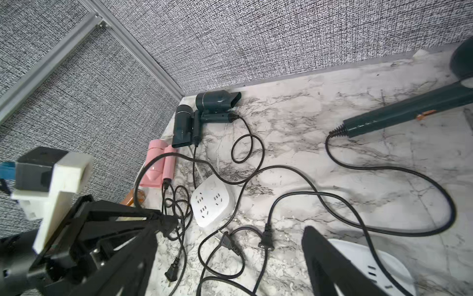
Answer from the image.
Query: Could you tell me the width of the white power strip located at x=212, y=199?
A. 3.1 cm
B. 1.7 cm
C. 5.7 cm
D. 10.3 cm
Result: D.
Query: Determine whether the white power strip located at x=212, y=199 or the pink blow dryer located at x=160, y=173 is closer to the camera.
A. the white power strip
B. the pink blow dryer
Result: A.
